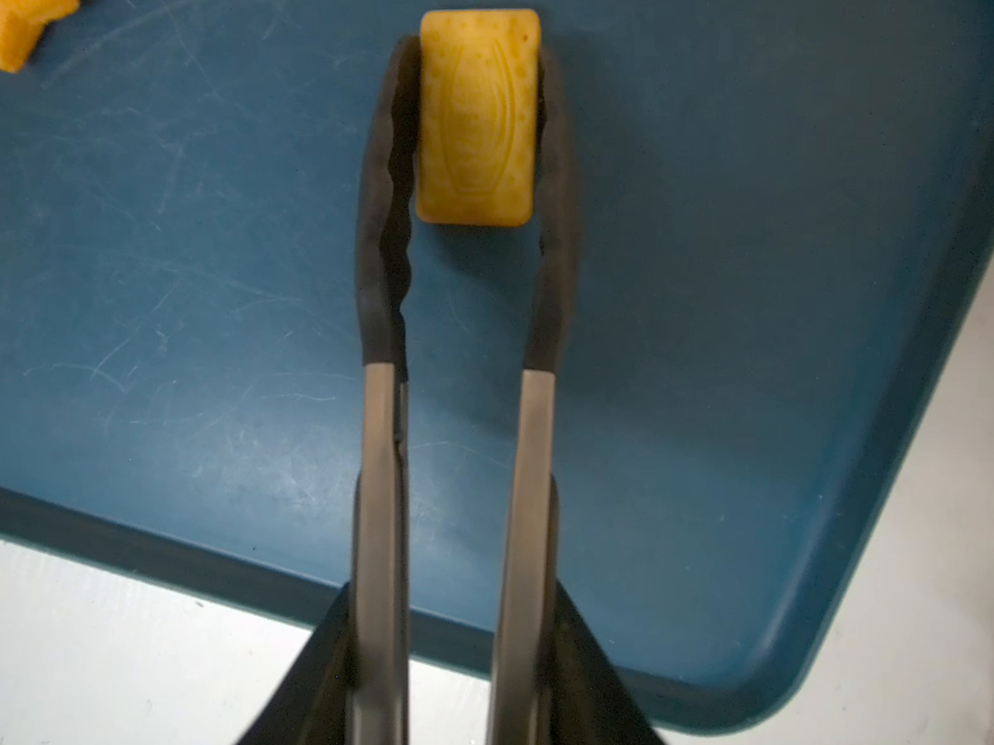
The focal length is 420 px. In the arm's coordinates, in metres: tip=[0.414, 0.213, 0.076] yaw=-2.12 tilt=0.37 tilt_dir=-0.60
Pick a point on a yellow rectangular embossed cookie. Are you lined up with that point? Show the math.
Yellow rectangular embossed cookie: at (477, 119)
Going straight down, the gripper lands at: (441, 500)
Gap right in the image ≈ 0.008 m
Gap up in the image ≈ 0.113 m
Image right, in the arm's axes = (cos(yaw), sin(yaw)) = (cos(-2.12), sin(-2.12)) = (-0.522, -0.853)
Image up, in the arm's axes = (-sin(yaw), cos(yaw)) = (0.853, -0.522)
Move = gap right * image right + gap up * image up = 0.008 * (-0.522, -0.853) + 0.113 * (0.853, -0.522) = (0.092, -0.066) m
Goal = tip + move = (0.414, 0.213) + (0.092, -0.066) = (0.506, 0.147) m
Distance to move = sqrt(0.092^2 + (-0.066)^2) = 0.113 m
Lined up (within 0.02 m)? 0.113 >= 0.02, so no
